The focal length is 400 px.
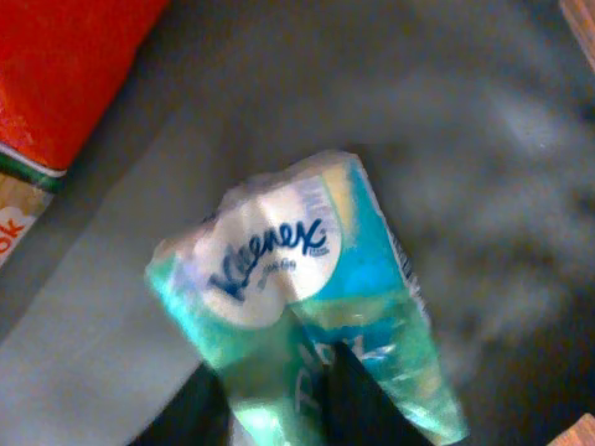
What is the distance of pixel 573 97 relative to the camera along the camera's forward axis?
9.8 centimetres

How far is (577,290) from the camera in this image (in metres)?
0.115

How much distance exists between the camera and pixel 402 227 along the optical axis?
0.106 m

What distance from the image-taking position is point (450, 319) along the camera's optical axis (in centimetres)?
11.2

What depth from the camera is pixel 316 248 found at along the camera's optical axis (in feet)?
0.276

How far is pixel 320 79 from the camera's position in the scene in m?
0.098

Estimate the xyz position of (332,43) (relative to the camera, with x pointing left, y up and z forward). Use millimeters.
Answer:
(-8, 43, 97)

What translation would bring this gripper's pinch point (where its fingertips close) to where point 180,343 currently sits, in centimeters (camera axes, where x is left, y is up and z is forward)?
(2.7, 0.2, 1.0)

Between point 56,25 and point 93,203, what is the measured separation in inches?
1.61

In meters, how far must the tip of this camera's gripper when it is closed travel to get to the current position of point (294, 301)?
0.021

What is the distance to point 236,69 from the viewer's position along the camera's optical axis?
9.4 centimetres

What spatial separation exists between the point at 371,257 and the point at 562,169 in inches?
2.33

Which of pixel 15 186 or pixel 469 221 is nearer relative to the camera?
pixel 15 186

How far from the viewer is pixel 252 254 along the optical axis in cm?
7.9

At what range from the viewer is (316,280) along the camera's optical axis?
85mm

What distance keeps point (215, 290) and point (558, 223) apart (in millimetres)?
94

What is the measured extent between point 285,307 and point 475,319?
0.200ft

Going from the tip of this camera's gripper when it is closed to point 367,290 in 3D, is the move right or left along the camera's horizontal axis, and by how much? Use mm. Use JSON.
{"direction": "right", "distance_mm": 19}

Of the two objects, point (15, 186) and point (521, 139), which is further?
point (521, 139)

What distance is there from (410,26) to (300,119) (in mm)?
34

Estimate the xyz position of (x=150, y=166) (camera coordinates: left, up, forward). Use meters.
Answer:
(0.035, 0.014, 0.096)

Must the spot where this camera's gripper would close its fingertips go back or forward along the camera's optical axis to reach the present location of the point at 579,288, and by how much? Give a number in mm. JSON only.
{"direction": "forward", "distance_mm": 20}

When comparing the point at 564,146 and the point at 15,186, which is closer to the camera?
the point at 15,186

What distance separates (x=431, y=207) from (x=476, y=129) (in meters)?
0.022

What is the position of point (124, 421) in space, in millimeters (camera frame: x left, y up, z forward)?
(47, -54, 107)
